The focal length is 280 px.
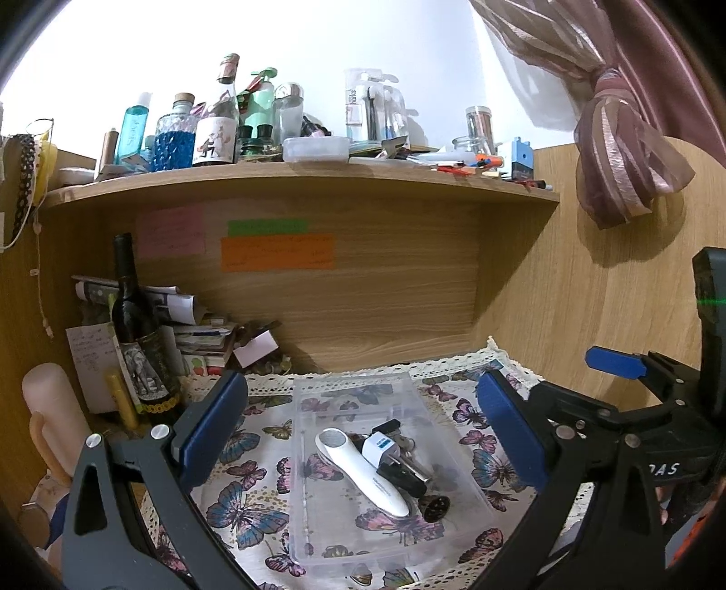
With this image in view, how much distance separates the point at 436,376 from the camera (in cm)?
50.3

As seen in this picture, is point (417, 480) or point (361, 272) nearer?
point (417, 480)

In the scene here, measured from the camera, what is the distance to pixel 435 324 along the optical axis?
594 mm

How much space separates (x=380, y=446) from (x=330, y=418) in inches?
5.42

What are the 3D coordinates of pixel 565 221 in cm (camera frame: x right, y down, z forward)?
(32.0, -11.4, 34.5)

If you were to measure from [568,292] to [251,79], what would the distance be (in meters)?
0.619

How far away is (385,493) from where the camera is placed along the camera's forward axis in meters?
0.233

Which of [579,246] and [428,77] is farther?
[428,77]

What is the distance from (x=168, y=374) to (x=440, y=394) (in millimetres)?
432

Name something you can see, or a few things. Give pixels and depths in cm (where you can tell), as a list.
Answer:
- white-and-blue plug adapter (379, 446): 27.2 cm
- pale pink cup (49, 408)
- dark wine bottle (138, 336): 26.3 cm
- butterfly cloth (236, 508): 20.8 cm
- clear plastic box (317, 513)

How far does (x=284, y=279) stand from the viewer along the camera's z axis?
0.490 meters

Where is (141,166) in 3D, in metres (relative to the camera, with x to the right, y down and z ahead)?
(-0.266, -0.152, 0.229)

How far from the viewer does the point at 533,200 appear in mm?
373

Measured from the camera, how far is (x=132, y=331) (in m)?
0.259

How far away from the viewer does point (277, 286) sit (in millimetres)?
489

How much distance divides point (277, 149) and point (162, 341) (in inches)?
11.59

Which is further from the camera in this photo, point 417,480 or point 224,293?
point 224,293

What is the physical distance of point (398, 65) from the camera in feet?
1.483
